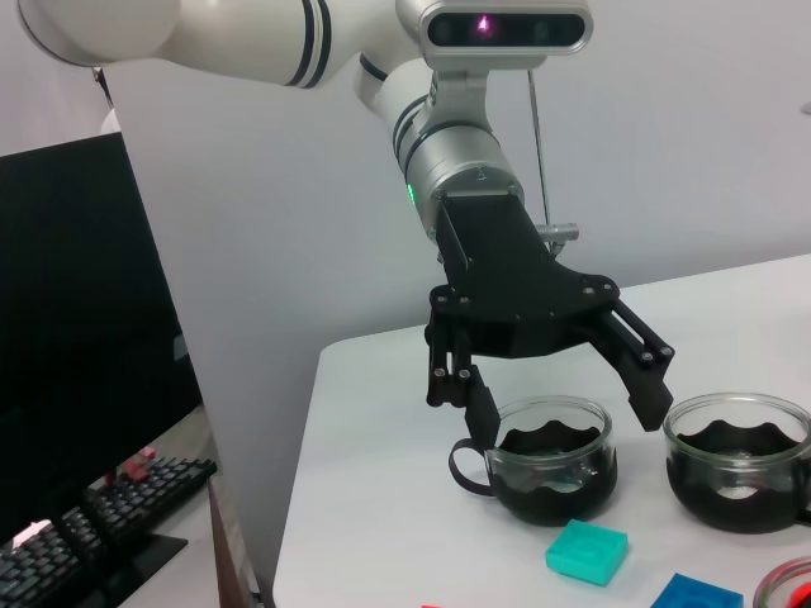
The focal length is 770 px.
Looking at this photo, what's the depth of the blue block near [587, 551]? Reply in plain English.

Maybe 39.6 centimeters.

Judging by the image, how wide do you think the blue block near [587, 551] is? Reply in plain English.

Approximately 3.3 centimeters.

Estimate the true distance between the cup near [758, 446] and the blue block near [587, 551]. Reply in plain English.

Around 12.0 centimeters.

